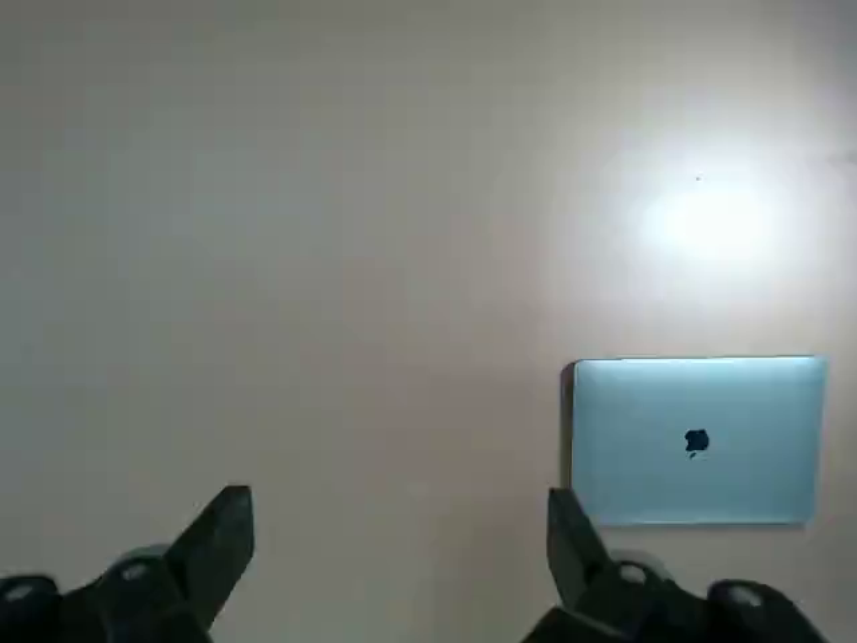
Q1. The laptop seen at x=683, y=441 is how far from the camera in cm?
A1. 62.7 cm

Q2. Tell me how wide the laptop seen at x=683, y=441 is. (in cm)
A2. 20.7 cm

Q3. Actual length of the laptop seen at x=683, y=441, please. (in cm)
A3. 30.3 cm

